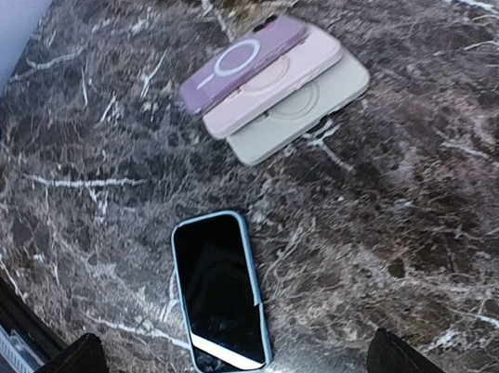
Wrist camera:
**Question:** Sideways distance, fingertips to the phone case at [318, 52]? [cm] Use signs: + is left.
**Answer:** -7.4

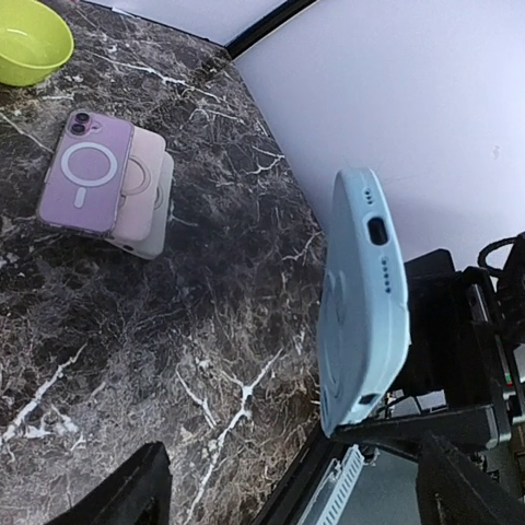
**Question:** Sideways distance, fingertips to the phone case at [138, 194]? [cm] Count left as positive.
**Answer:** 14.9

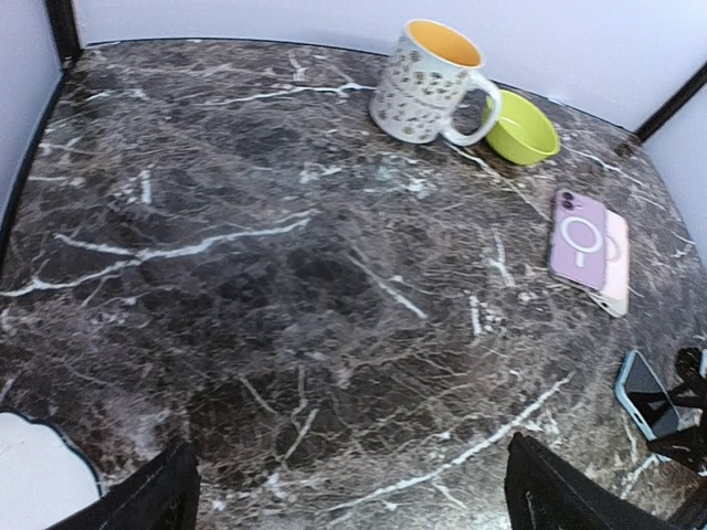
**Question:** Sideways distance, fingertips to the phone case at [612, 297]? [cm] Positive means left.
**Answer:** -30.5

